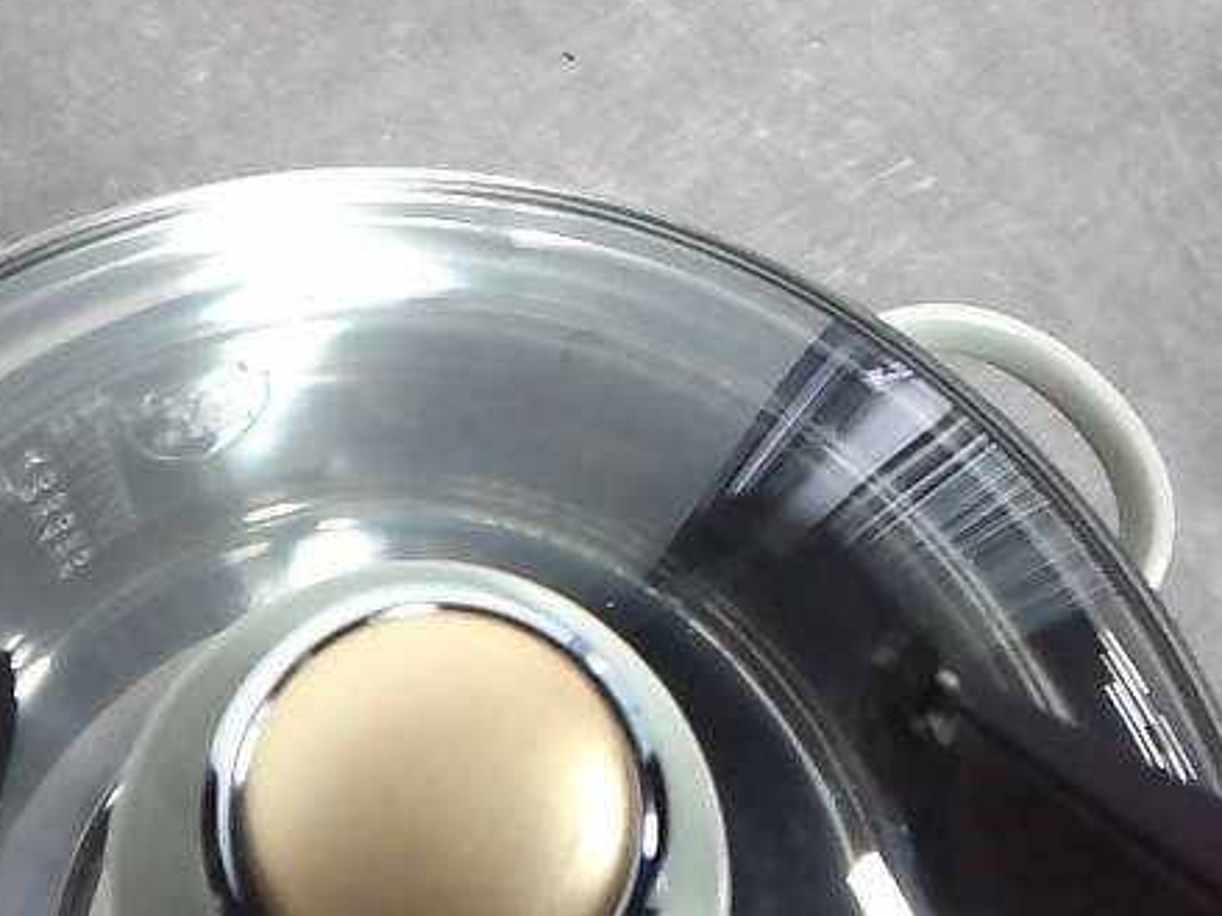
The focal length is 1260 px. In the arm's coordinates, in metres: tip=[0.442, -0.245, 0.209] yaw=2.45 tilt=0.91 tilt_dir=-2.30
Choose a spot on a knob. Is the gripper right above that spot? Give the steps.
Knob: at (435, 819)
Going straight down, the gripper lands at: (445, 685)
Offset right in the image: about -0.002 m
Offset up in the image: about -0.015 m
Image right, in the arm's axes = (cos(yaw), sin(yaw)) = (cos(2.45), sin(2.45)) = (-0.770, 0.638)
Image up, in the arm's axes = (-sin(yaw), cos(yaw)) = (-0.638, -0.770)
Move = offset right * image right + offset up * image up = -0.002 * (-0.770, 0.638) + (-0.015) * (-0.638, -0.770) = (0.011, 0.010) m
Goal = tip + move = (0.442, -0.245) + (0.011, 0.010) = (0.453, -0.235) m
Length of the move = sqrt(0.011^2 + 0.010^2) = 0.015 m
Lined up (within 0.02 m)? 0.015 < 0.02, so yes
